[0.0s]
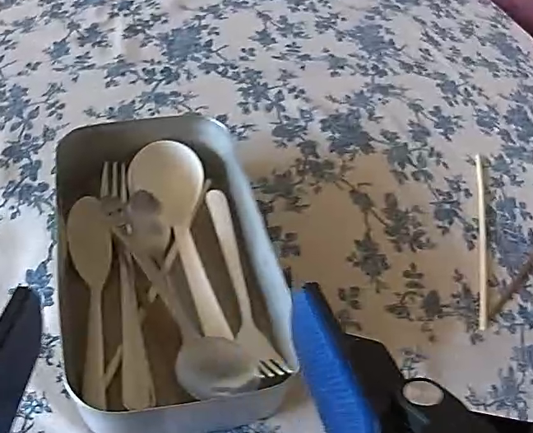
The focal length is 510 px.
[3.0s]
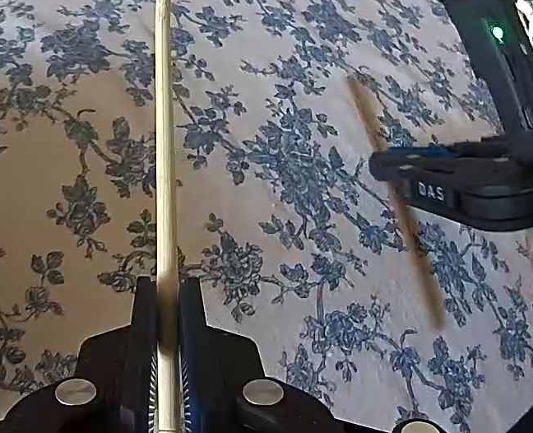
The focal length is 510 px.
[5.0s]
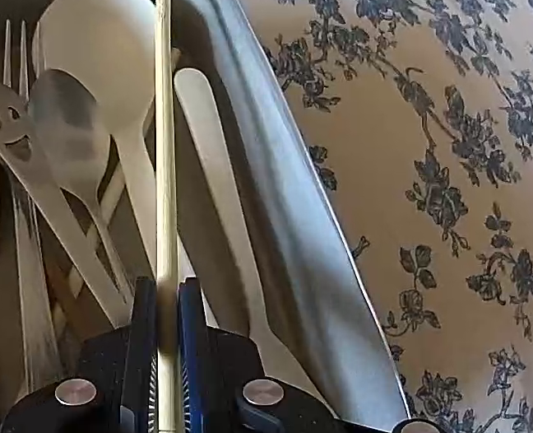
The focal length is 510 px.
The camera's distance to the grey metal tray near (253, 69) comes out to 164 millimeters.
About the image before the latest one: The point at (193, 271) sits 252 millimeters from the camera.
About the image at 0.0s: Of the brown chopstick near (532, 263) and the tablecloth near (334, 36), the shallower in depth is the brown chopstick.
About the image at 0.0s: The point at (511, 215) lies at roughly 418 millimeters from the camera.
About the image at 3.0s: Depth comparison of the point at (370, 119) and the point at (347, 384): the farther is the point at (370, 119).
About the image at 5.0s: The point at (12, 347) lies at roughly 143 millimeters from the camera.
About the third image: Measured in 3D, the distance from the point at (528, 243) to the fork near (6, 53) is 247 millimeters.
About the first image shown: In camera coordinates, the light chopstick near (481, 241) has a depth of 388 millimeters.
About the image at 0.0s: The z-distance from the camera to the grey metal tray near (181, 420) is 236 millimeters.
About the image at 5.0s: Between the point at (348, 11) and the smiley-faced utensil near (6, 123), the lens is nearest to the smiley-faced utensil near (6, 123).
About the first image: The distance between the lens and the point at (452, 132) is 486 millimeters.
